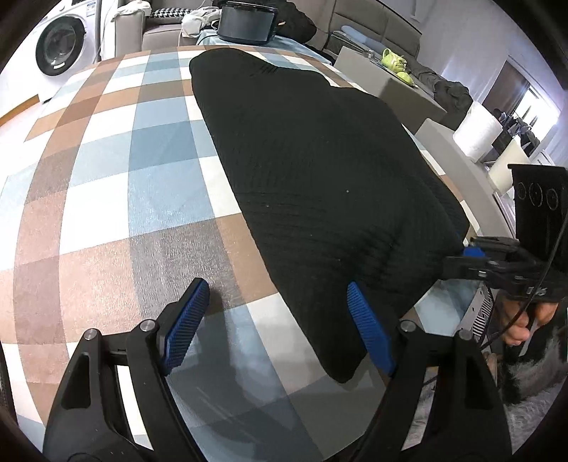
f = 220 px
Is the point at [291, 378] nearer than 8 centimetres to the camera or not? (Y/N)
N
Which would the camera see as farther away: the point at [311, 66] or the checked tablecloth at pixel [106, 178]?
the point at [311, 66]
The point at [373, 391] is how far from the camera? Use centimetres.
about 12.5 centimetres
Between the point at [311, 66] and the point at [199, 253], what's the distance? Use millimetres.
about 565 millimetres
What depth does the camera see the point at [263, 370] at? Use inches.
about 4.8 inches
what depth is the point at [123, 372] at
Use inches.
about 3.6 inches
